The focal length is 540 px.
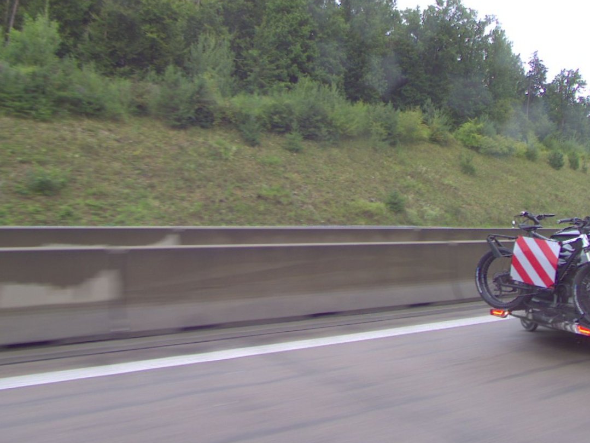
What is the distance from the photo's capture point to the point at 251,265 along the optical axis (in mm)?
7335

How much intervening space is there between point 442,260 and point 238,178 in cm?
3235

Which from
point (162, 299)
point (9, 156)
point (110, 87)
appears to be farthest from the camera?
point (110, 87)

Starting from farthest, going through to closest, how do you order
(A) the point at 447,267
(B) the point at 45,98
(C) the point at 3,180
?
(B) the point at 45,98 → (C) the point at 3,180 → (A) the point at 447,267

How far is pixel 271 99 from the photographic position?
150ft

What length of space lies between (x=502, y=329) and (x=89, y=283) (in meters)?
4.33

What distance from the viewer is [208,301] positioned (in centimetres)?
693

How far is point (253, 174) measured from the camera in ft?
125

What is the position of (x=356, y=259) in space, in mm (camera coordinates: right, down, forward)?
(590, 359, 5397)

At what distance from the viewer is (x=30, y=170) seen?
27.6 m

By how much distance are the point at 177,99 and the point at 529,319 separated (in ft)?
122

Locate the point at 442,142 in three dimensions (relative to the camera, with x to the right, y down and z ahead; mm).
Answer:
(16703, -8777, 63213)

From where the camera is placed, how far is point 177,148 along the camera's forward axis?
36.7m

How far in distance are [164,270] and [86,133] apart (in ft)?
97.7

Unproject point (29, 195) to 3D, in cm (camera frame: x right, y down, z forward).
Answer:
(-1395, -134, 2718)

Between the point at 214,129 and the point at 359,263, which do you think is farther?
the point at 214,129

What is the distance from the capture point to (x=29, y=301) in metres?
5.65

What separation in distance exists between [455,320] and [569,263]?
41.9 inches

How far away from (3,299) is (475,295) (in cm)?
480

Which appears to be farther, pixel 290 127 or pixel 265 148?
pixel 290 127

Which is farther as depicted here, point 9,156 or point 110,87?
point 110,87

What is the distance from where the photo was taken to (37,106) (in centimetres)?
3322

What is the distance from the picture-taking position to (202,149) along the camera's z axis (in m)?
37.8
